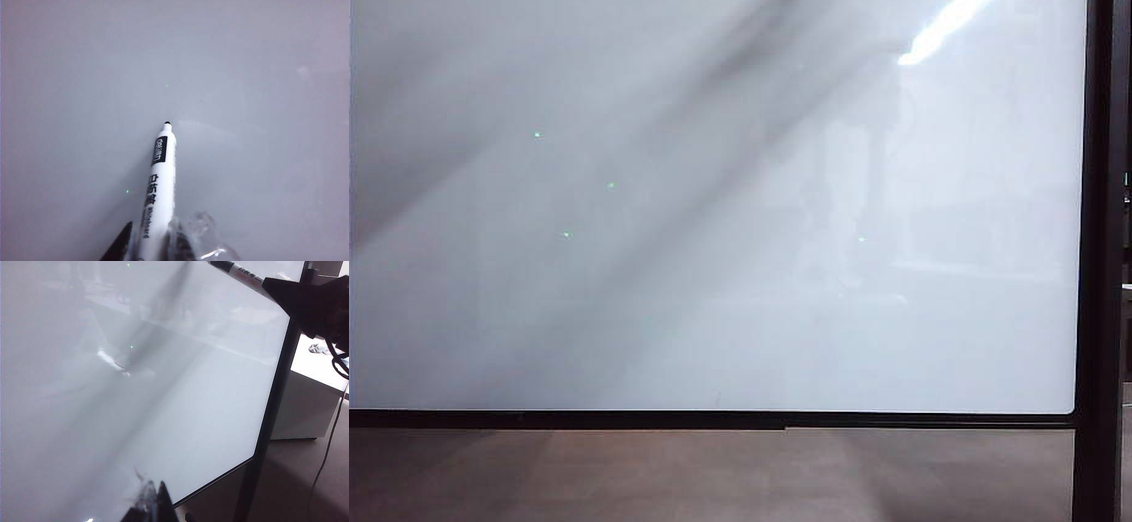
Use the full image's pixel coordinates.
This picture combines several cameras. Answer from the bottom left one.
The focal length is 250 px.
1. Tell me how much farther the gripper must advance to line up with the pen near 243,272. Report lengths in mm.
262mm.
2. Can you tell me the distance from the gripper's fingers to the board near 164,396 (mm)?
304mm.
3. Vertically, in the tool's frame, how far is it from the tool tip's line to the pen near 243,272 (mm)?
61mm up.
